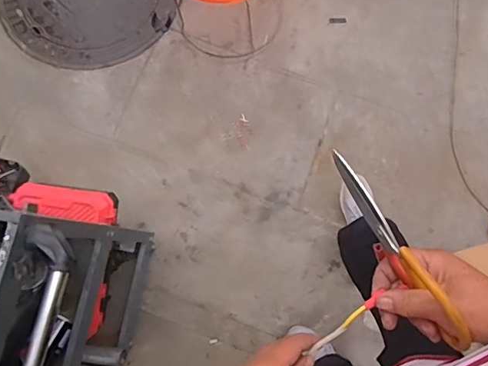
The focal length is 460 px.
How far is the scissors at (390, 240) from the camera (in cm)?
41.0
